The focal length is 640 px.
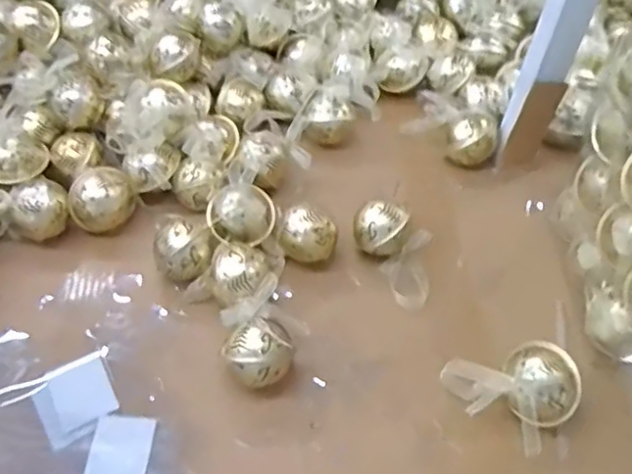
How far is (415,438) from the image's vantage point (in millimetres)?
499

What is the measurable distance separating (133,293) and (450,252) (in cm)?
30.2

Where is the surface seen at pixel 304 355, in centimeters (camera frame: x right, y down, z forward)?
(-1.0, 10.0, 54.1)

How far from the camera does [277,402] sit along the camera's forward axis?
0.52 meters

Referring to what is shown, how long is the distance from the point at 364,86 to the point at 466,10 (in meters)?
0.20

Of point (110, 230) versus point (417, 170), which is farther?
point (417, 170)

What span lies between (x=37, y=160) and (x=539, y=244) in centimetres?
50.0

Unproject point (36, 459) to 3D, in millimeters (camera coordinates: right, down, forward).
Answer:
(-210, 168, 481)

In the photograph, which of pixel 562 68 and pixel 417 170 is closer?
pixel 562 68

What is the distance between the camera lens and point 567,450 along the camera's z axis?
502 millimetres

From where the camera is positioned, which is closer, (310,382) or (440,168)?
(310,382)

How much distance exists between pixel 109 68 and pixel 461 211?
39.8 cm

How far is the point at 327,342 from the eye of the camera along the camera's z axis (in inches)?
21.79

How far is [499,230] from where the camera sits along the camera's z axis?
0.65 m

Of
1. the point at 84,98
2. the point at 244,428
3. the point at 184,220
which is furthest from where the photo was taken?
the point at 84,98

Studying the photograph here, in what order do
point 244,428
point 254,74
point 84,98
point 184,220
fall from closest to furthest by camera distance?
point 244,428, point 184,220, point 84,98, point 254,74

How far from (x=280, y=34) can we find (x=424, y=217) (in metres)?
0.27

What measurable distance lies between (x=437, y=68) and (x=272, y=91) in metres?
0.19

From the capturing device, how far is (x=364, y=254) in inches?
24.05

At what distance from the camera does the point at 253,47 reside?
28.64 inches

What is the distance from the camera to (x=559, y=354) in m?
0.50

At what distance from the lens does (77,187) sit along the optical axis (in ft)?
1.95

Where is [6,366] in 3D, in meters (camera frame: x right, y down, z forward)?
(-0.260, 0.109, 0.533)
